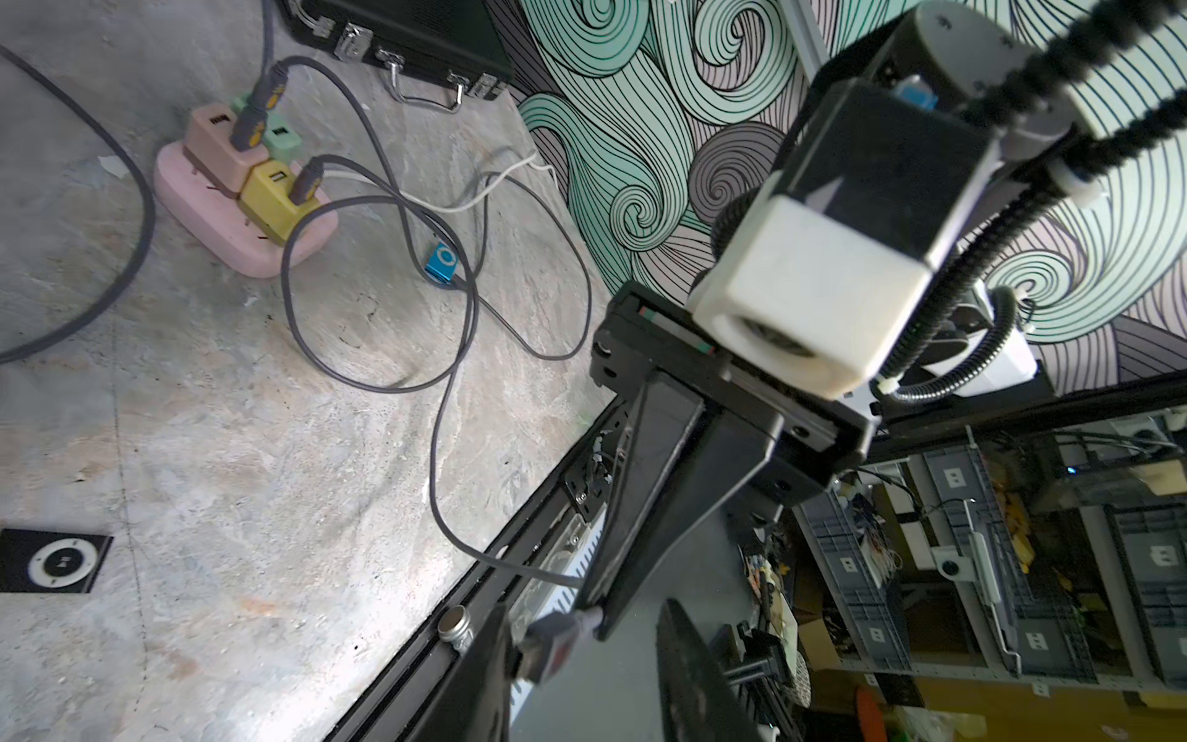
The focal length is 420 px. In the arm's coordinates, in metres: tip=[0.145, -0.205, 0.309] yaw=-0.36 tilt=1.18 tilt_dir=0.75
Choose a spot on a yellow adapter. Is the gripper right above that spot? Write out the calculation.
Yellow adapter: at (266, 202)
Going straight down, the gripper lands at: (251, 625)
Error right in the image ≈ -0.088 m (as if seen from straight overhead; perspective puts the point's pixel right of the landing spot)
Error up in the image ≈ 0.253 m
Image right, in the arm's axes = (cos(yaw), sin(yaw)) = (cos(-0.36), sin(-0.36)) = (0.936, -0.352)
Image up, in the arm's axes = (-sin(yaw), cos(yaw)) = (0.352, 0.936)
Move = error right * image right + error up * image up = -0.088 * (0.936, -0.352) + 0.253 * (0.352, 0.936) = (0.007, 0.268) m
Goal = tip + move = (0.145, -0.205) + (0.007, 0.268) = (0.152, 0.063) m
Distance to move = sqrt(0.007^2 + 0.268^2) = 0.268 m
Lined up (within 0.02 m)? 0.268 >= 0.02, so no
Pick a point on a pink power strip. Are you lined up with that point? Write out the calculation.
Pink power strip: at (204, 209)
Going straight down, the gripper lands at: (251, 625)
Error right in the image ≈ -0.117 m
Error up in the image ≈ 0.248 m
Image right, in the arm's axes = (cos(yaw), sin(yaw)) = (cos(-0.36), sin(-0.36)) = (0.936, -0.352)
Image up, in the arm's axes = (-sin(yaw), cos(yaw)) = (0.352, 0.936)
Move = error right * image right + error up * image up = -0.117 * (0.936, -0.352) + 0.248 * (0.352, 0.936) = (-0.022, 0.273) m
Goal = tip + move = (0.145, -0.205) + (-0.022, 0.273) = (0.123, 0.068) m
Distance to move = sqrt((-0.022)^2 + 0.273^2) = 0.274 m
Lined up (within 0.02 m)? 0.274 >= 0.02, so no
